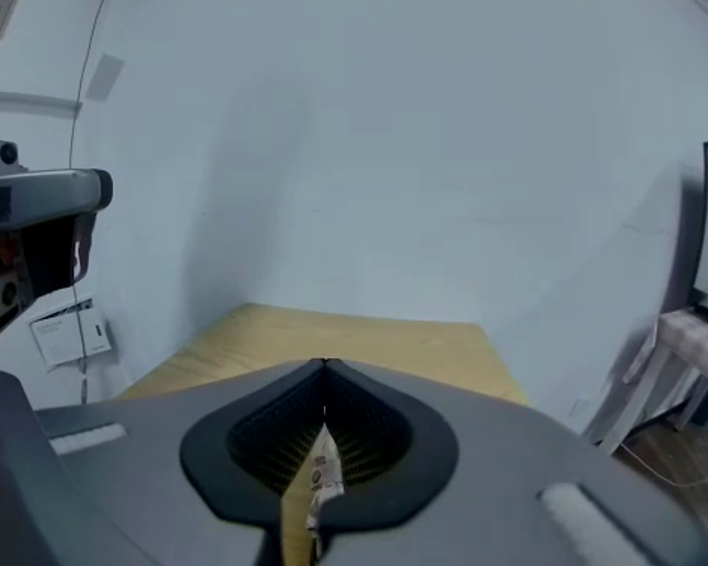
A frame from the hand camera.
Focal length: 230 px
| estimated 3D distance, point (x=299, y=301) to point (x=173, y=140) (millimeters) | 602 |
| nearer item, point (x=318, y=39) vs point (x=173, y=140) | point (x=318, y=39) |
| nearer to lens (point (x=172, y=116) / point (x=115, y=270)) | point (x=172, y=116) |
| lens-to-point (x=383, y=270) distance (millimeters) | 515 |
